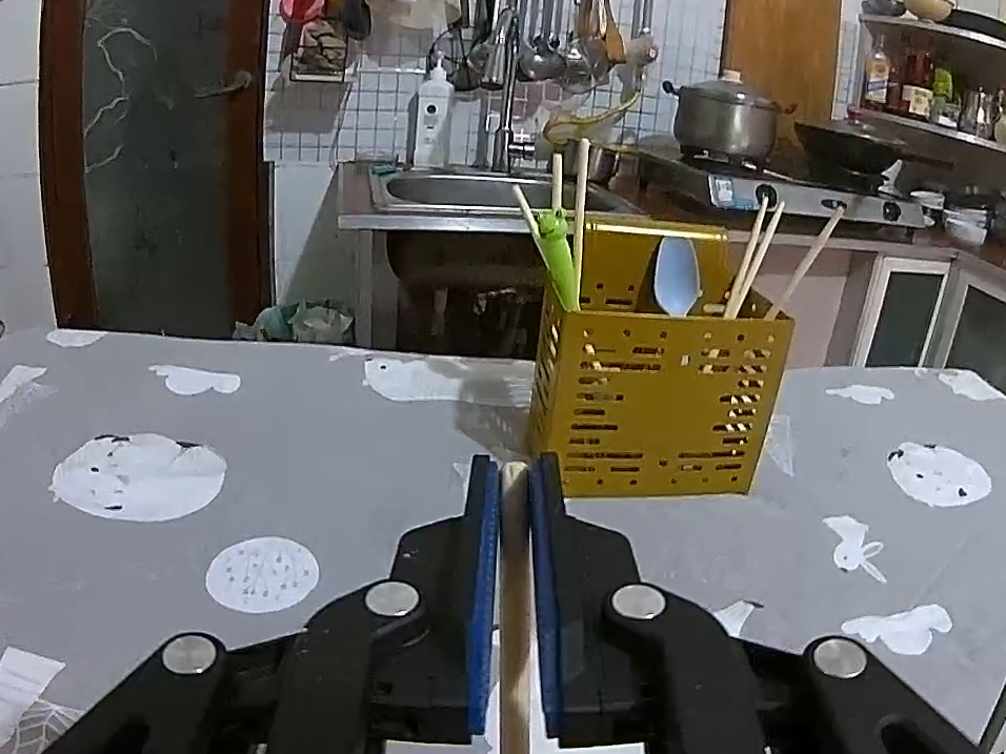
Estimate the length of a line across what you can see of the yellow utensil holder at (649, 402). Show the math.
Physical span ≈ 18.4 cm
Edges: (646, 496), (679, 225)
Span in the image = sqrt((679 - 646)^2 + (496 - 225)^2) = 273 px
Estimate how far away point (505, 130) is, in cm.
155.7
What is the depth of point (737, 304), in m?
0.435
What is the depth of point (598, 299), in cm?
44.3
